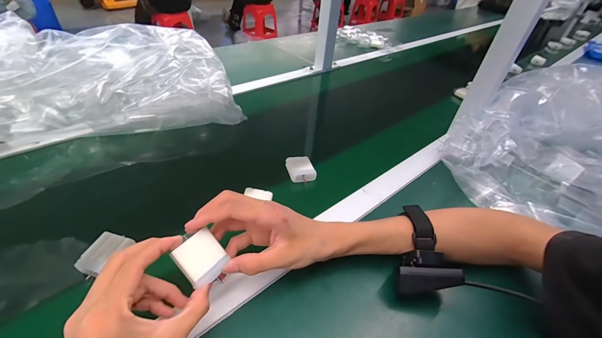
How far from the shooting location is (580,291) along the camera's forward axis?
10.48 inches

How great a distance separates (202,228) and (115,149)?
402mm

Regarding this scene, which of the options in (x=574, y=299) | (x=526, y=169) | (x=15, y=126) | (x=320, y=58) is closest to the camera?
(x=574, y=299)

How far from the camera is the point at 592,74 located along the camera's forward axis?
1.874 ft

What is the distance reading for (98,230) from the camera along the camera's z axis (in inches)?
28.67

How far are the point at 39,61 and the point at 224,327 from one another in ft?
1.896

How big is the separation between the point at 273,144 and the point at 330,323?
60.3 centimetres

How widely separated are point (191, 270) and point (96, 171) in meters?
0.442

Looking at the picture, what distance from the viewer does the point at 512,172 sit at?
0.538 meters

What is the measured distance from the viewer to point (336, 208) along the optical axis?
0.433m

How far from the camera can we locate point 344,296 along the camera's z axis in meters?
0.320

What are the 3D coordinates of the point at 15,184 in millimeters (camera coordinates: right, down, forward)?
(-520, 29, 505)

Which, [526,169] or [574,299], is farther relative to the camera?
[526,169]

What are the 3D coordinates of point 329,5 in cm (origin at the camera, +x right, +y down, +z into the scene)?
(7.3, -42.3, 71.8)

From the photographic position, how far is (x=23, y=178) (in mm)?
515

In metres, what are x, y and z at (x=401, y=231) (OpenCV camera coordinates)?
(0.120, 0.075, 0.331)

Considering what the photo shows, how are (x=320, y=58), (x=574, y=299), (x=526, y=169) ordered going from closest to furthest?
(x=574, y=299), (x=526, y=169), (x=320, y=58)

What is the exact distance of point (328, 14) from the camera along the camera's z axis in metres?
0.732

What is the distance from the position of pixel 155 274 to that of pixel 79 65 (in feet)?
1.702

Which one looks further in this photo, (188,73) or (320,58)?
(320,58)

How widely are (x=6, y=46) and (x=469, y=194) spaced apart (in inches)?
33.12

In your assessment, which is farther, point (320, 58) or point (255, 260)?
point (320, 58)

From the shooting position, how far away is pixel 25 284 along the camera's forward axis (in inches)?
24.92
